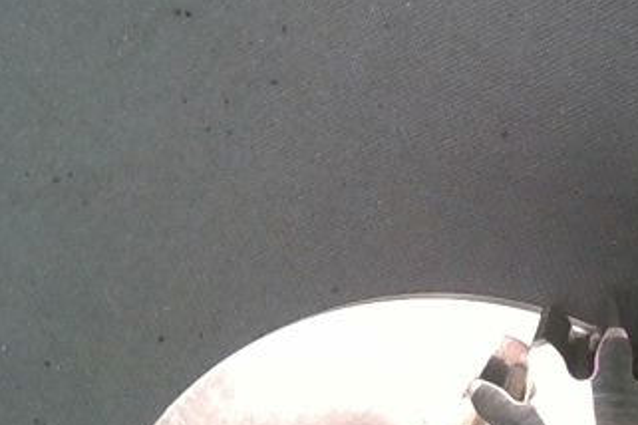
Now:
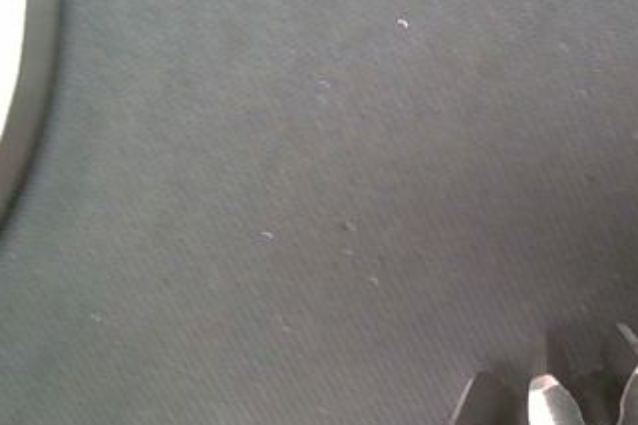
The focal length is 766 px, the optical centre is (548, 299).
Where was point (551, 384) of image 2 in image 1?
moved
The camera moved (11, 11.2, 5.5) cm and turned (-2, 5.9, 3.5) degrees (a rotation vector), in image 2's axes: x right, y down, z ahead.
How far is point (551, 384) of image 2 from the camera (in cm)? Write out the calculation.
Match in image 1: it moved, so can't triangulate
Depth: about 7.4 cm
